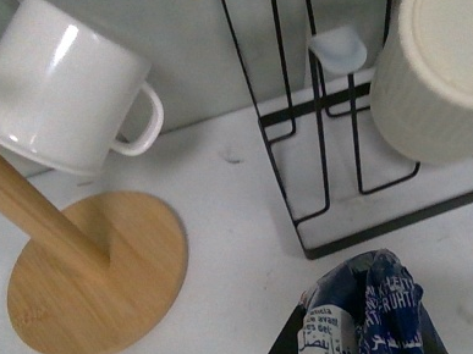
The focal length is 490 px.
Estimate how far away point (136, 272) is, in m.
0.326
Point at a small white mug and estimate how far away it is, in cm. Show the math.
Position in the image: (58, 84)
Endpoints: (34, 162), (108, 38)
Span in pixels = √((108 − 34)² + (162 − 38)²) = 144 px
Actual span ≈ 6.7 cm
Depth = focal length × actual span ÷ span in pixels = 490 × 6.7 ÷ 144 = 22.8 cm
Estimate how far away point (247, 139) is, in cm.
39.0
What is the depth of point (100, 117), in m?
0.241
